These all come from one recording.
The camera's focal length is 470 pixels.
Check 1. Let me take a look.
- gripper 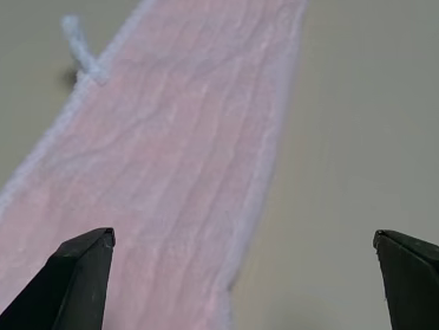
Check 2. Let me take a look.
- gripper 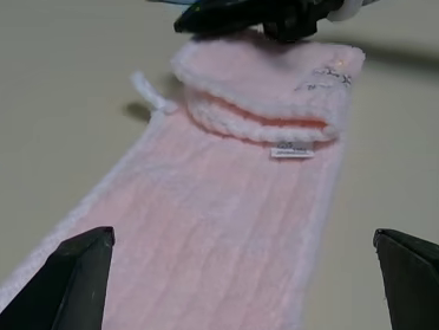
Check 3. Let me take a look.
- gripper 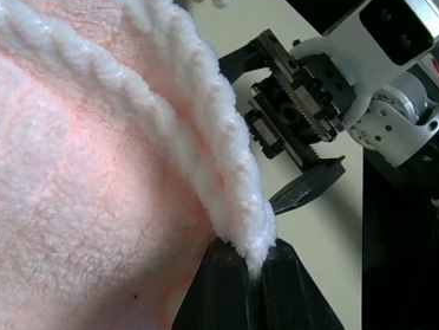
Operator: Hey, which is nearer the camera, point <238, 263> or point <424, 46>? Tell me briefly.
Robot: It looks like point <238, 263> is nearer.
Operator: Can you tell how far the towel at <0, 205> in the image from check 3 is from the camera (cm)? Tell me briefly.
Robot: Somewhere near 12.2 cm.
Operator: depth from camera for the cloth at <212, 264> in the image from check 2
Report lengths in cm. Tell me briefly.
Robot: It's 21.0 cm away.
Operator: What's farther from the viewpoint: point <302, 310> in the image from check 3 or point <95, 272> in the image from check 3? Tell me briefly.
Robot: Point <95, 272> in the image from check 3, by depth.
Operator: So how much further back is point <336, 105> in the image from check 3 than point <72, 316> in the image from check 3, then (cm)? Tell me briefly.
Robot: Around 16.0 cm, I think.
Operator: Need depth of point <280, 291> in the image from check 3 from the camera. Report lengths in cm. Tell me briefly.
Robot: Roughly 9.4 cm.
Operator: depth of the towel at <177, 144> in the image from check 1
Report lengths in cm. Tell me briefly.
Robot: It's about 24.6 cm away.
